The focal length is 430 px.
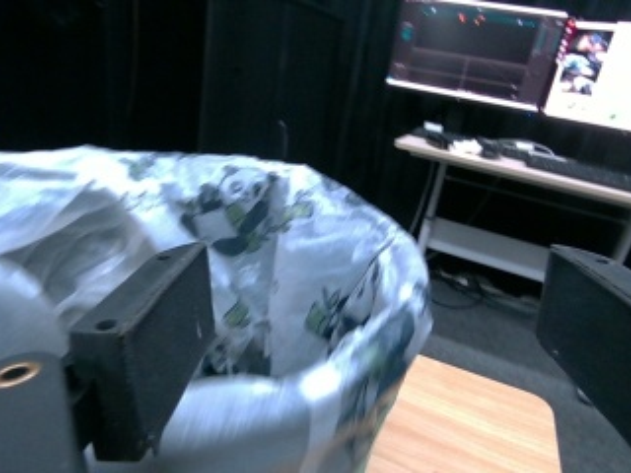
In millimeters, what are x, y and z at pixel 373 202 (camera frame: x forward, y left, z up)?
(2234, -308, 180)

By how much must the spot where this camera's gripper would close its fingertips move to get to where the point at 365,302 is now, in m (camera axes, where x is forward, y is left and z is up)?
(0.097, -0.010, -0.026)

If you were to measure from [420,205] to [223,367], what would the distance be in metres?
1.82

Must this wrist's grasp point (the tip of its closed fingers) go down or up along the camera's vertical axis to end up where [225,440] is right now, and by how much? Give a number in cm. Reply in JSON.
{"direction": "down", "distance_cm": 4.6}

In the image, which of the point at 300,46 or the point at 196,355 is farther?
the point at 300,46

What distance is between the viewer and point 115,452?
0.07m

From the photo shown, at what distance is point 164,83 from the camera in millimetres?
1512

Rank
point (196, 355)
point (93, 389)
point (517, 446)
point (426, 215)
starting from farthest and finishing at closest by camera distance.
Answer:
point (426, 215)
point (517, 446)
point (196, 355)
point (93, 389)

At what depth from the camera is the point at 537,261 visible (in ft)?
5.66

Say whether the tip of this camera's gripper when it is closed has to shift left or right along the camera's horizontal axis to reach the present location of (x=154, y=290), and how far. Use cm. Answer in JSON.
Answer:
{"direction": "left", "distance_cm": 4.3}

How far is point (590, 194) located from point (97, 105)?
1.60 metres

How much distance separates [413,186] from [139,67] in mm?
1256

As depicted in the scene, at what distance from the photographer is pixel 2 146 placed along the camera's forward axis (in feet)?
4.25

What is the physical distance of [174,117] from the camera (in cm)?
157.0

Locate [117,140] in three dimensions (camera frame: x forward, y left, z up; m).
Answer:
(1.519, 0.686, 0.332)

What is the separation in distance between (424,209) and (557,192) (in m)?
0.57

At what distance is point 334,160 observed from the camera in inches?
87.11

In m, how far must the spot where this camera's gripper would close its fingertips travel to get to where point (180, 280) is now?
0.05

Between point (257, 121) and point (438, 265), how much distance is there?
3.849ft

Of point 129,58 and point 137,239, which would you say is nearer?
point 137,239

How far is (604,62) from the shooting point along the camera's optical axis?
1416 millimetres

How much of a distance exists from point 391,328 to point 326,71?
188.6 cm

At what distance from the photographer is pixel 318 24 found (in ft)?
5.52

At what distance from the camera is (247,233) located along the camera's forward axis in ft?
0.92

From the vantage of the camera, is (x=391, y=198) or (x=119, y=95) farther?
(x=391, y=198)

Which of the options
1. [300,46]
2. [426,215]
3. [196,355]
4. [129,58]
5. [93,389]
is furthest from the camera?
[426,215]

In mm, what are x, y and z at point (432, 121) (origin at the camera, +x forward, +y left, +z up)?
(1943, -542, 530)
